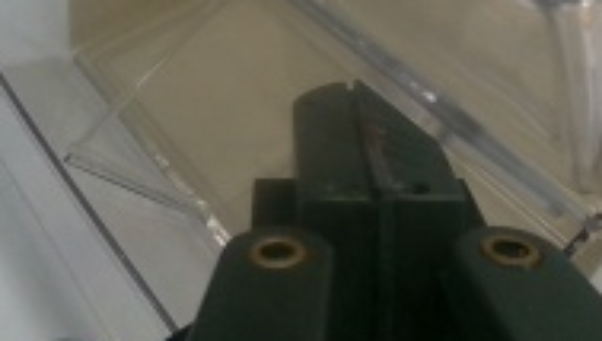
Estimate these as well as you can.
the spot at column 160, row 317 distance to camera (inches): 10.6
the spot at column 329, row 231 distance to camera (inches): 3.3
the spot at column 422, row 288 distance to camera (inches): 3.3
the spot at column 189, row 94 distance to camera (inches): 13.3
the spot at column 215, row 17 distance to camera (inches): 14.6
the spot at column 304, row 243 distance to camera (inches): 3.0
